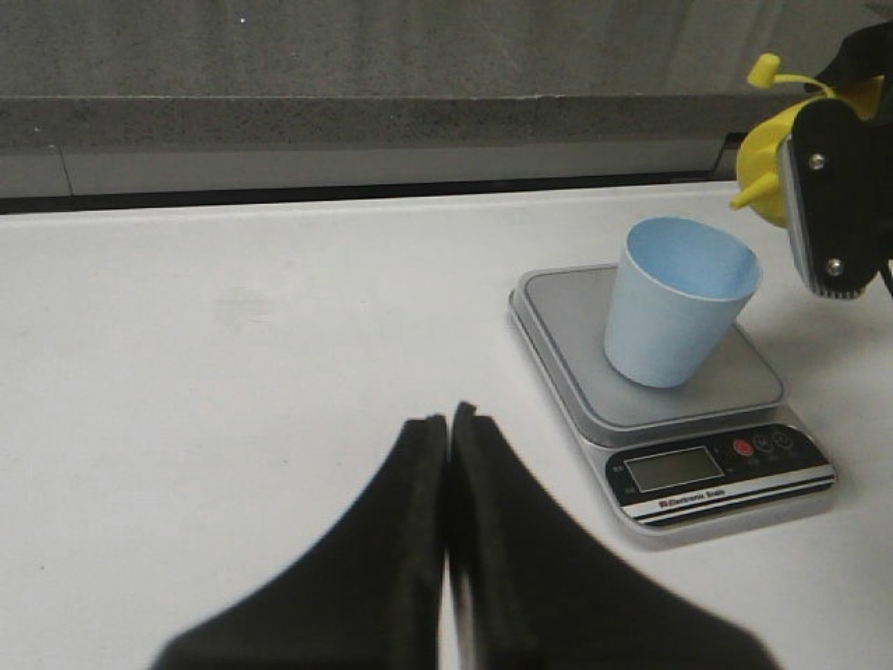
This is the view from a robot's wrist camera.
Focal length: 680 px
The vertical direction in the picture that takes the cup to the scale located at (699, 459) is down.
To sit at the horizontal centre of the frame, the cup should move left.
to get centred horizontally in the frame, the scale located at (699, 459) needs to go left.
